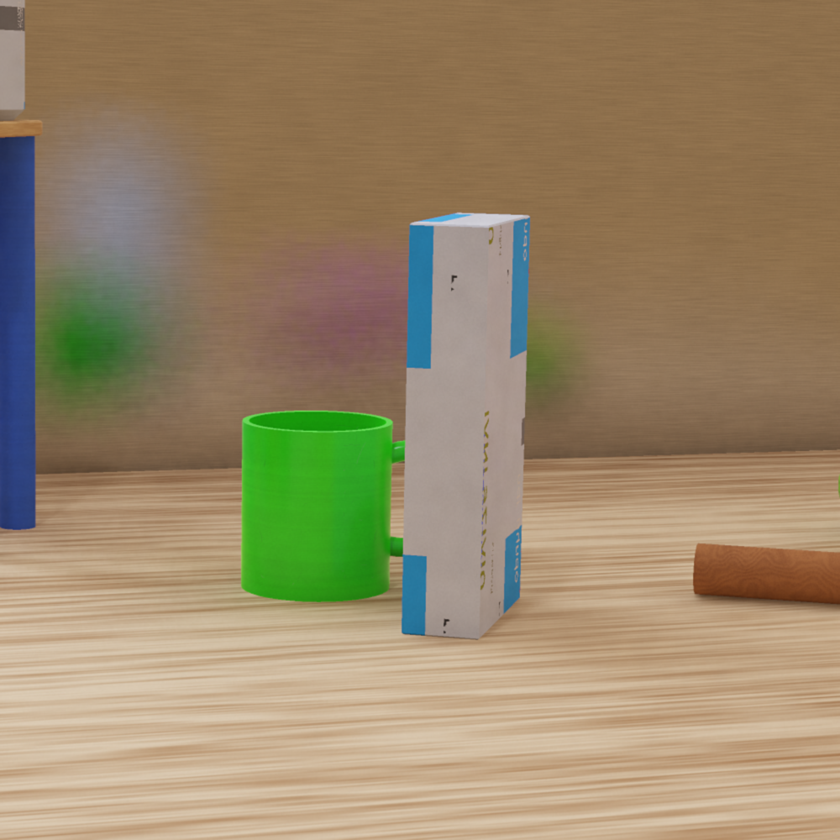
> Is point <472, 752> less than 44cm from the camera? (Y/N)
N.
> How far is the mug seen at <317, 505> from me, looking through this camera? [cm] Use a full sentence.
The scene depth at the mug seen at <317, 505> is 113.5cm.
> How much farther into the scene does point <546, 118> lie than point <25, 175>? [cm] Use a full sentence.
From the viewpoint, point <546, 118> is farther than point <25, 175> by approximately 27.5cm.
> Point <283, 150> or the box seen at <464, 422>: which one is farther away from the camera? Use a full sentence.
Between point <283, 150> and the box seen at <464, 422>, the one lying at greater depth is point <283, 150>.
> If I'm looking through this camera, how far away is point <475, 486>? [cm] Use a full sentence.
Point <475, 486> appears at a camera distance of 106.1cm.
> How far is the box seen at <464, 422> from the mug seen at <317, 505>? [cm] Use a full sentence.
The distance from the box seen at <464, 422> to the mug seen at <317, 505> is 11.0cm.
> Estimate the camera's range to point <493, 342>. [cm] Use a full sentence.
The range from the camera to point <493, 342> is 106.6cm.
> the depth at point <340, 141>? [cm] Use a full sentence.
From the viewpoint of this photo, point <340, 141> is 151.6cm away.
